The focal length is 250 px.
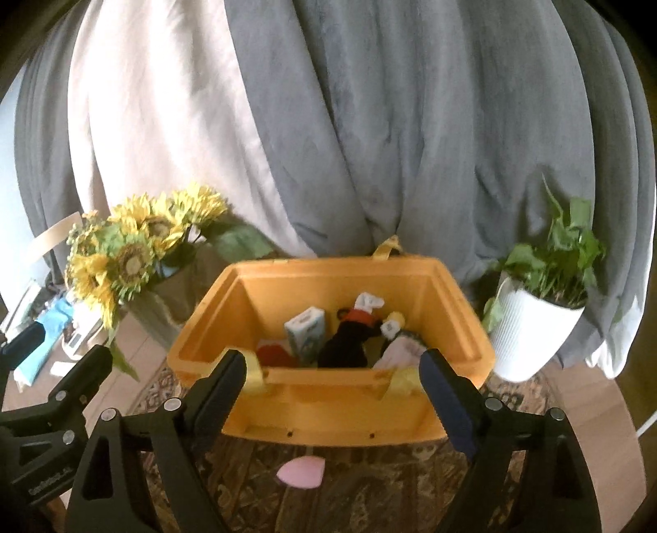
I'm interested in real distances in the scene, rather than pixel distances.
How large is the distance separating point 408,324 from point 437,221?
0.153 m

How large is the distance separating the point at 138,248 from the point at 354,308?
27.5 cm

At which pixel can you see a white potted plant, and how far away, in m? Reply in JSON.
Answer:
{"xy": [538, 323], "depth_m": 0.223}

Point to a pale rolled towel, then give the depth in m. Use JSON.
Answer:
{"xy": [400, 352], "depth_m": 0.232}

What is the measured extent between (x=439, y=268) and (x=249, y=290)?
258 millimetres

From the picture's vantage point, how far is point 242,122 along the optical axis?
352 millimetres

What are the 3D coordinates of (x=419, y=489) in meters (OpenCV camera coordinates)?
(0.093, 0.225, 0.193)

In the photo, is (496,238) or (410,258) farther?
(496,238)

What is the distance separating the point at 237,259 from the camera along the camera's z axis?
33.9 cm

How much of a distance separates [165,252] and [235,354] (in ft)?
0.684

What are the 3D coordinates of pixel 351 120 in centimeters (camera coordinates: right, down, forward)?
(2.3, -21.2, 28.4)

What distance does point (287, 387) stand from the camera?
0.177m

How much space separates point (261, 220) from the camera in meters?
0.402

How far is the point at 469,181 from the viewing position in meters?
0.287

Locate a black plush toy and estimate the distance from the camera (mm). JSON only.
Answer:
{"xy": [348, 342], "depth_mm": 301}

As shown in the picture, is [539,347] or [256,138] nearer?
[539,347]

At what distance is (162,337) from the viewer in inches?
12.55

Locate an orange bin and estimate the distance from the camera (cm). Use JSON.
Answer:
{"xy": [336, 401], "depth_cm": 19.2}

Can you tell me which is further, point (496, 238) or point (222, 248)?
point (496, 238)

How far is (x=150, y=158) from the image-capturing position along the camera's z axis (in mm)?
328

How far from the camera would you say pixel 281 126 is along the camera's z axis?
0.297 metres

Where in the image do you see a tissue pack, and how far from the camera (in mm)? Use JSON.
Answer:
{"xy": [305, 334], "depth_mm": 314}
